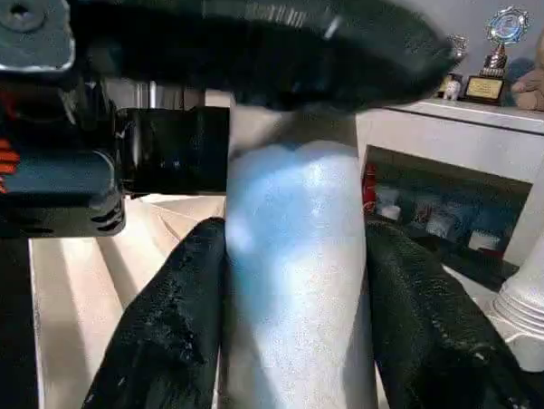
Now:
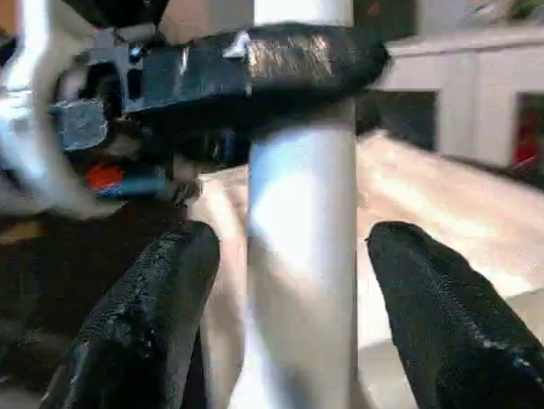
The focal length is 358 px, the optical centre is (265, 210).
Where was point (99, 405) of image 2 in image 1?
on the gripper
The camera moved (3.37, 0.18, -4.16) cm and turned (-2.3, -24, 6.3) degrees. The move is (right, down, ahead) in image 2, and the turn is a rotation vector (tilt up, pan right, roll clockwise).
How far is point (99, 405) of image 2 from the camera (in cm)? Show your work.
Same point in image 1: it moves with the camera, so can't triangulate
Depth by eye ≈ 4.6 cm
